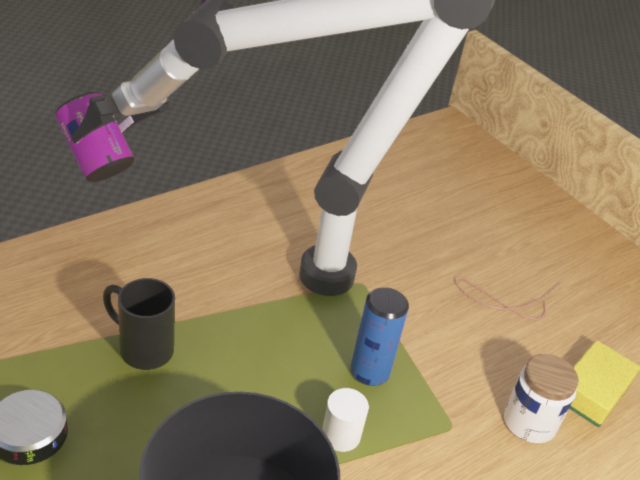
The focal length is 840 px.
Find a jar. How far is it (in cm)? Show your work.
Pixel: (541, 398)
Endpoints: (521, 437), (560, 358)
Span in pixels = sqrt((560 - 521)^2 + (437 - 358)^2) = 88 px
Real span ≈ 11.0 cm
Depth = focal length * real span / span in pixels = 840 * 11.0 / 88 = 105.0 cm
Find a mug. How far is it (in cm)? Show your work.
Pixel: (144, 333)
Endpoints: (139, 279), (139, 368)
Span in pixels = 368 - 279 = 89 px
Real span ≈ 11.2 cm
Depth = focal length * real span / span in pixels = 840 * 11.2 / 89 = 105.7 cm
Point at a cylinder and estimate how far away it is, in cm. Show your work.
Pixel: (345, 418)
Endpoints: (325, 415), (363, 424)
Span in pixels = sqrt((363 - 325)^2 + (424 - 415)^2) = 39 px
Real span ≈ 4.5 cm
Depth = focal length * real span / span in pixels = 840 * 4.5 / 39 = 96.9 cm
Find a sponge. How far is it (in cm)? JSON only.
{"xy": [601, 382], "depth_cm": 109.7}
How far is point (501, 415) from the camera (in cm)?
108.5
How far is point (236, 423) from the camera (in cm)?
94.3
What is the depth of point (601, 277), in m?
1.32
